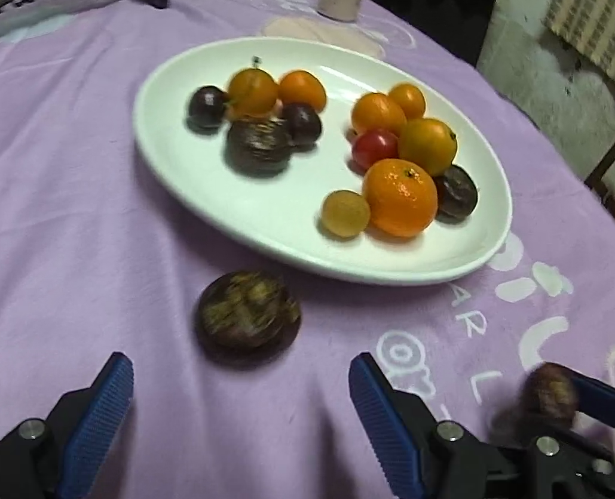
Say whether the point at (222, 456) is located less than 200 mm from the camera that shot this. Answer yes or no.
Yes
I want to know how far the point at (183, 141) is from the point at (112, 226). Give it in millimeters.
Roughly 71 mm
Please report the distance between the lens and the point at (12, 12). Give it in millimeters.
Roughly 296 mm
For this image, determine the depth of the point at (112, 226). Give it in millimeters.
Roughly 169 mm
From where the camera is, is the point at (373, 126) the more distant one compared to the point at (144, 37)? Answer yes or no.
No
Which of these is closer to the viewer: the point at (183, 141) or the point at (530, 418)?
The point at (530, 418)
